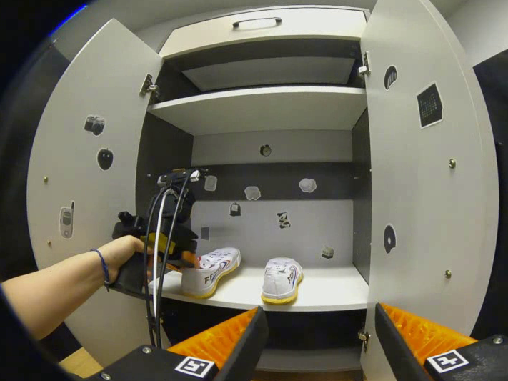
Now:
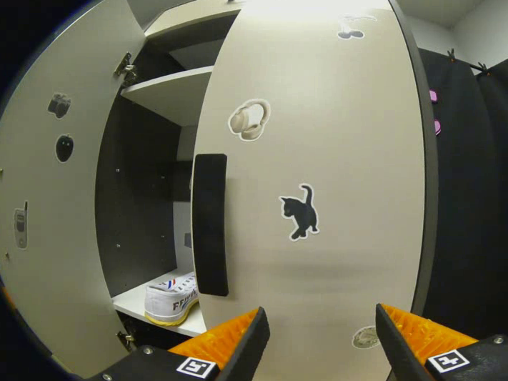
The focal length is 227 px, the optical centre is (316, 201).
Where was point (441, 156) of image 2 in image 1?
hidden
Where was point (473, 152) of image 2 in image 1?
hidden
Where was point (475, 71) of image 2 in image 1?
hidden
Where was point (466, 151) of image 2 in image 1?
hidden
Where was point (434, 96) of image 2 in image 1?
hidden
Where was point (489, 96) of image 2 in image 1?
hidden
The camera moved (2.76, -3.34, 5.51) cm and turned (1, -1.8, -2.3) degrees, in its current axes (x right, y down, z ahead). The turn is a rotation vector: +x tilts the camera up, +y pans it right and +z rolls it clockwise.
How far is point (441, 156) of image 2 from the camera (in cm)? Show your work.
Same point in image 1: hidden, so can't triangulate
Estimated depth ≈ 102.4 cm
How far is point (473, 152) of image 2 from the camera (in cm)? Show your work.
Same point in image 1: hidden, so can't triangulate
Estimated depth ≈ 102.1 cm
